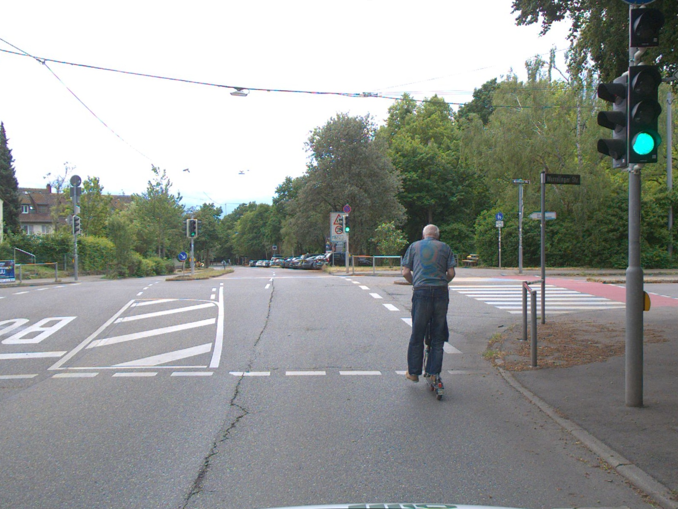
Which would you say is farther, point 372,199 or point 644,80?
point 372,199

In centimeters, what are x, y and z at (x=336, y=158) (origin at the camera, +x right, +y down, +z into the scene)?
(-14, -623, 4634)

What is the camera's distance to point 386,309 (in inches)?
652

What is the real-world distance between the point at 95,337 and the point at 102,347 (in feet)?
3.98

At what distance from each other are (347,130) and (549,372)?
38.2 meters

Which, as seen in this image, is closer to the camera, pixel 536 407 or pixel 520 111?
pixel 536 407

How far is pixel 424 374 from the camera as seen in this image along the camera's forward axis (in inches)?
298

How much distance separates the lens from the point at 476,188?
2477 inches

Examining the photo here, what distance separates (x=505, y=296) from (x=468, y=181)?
119ft

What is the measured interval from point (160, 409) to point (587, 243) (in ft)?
111

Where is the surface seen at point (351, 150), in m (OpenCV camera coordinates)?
(0.89, -6.71, 46.34)

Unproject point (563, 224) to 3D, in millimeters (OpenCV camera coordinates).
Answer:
(12505, -1586, 37585)

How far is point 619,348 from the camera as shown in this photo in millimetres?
10177

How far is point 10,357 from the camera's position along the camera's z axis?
1003 centimetres

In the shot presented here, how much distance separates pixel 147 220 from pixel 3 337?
5564 centimetres

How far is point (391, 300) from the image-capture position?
18624mm

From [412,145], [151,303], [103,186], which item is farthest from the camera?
[103,186]

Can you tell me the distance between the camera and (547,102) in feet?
139

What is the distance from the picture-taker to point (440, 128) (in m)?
66.0

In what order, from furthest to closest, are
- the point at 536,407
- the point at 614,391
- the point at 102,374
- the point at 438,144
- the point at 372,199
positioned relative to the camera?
1. the point at 438,144
2. the point at 372,199
3. the point at 102,374
4. the point at 614,391
5. the point at 536,407

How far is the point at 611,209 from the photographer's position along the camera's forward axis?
3583 cm

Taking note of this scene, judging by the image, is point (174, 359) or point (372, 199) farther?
point (372, 199)

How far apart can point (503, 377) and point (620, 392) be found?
5.11 feet
